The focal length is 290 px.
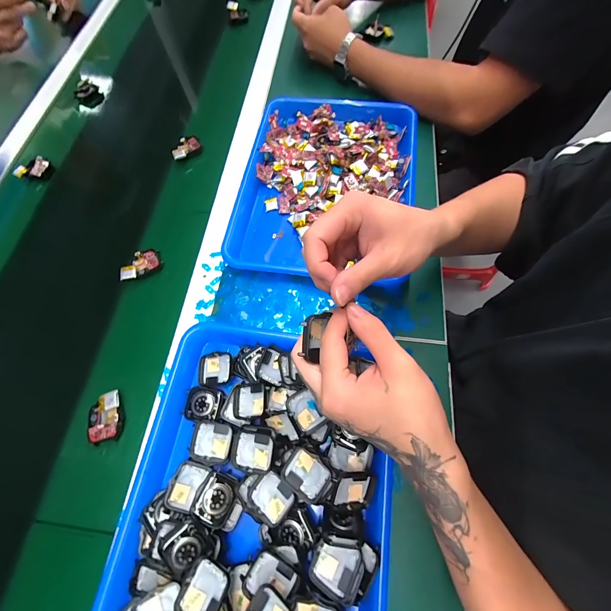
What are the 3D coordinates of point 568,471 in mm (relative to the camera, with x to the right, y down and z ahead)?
(208, 131, 229)

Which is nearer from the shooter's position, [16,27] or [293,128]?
[293,128]

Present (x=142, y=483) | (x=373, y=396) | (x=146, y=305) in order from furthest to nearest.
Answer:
(x=146, y=305) → (x=142, y=483) → (x=373, y=396)

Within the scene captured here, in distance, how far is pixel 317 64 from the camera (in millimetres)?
562

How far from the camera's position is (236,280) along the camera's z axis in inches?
15.67

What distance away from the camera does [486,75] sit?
413mm

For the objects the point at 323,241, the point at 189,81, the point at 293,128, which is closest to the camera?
the point at 323,241

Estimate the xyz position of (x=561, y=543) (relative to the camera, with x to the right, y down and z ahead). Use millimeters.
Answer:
(191, 178, 216)

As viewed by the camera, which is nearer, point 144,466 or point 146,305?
point 144,466

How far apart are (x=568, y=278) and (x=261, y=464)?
340 mm

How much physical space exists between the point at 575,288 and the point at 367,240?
19.7 cm

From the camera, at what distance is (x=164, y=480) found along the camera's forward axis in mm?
299

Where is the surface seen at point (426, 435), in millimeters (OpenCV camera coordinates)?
(78, 84, 188)

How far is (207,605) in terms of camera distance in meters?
0.241

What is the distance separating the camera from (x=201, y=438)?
0.312 meters

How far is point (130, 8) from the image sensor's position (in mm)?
837

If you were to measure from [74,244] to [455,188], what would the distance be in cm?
92.0

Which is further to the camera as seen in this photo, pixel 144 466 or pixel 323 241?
pixel 144 466

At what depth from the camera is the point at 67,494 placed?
1.021 ft

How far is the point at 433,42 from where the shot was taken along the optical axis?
817 mm

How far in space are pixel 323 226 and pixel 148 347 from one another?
1.102 feet

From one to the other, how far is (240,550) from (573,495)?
0.946ft

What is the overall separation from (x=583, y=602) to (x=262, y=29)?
1124mm
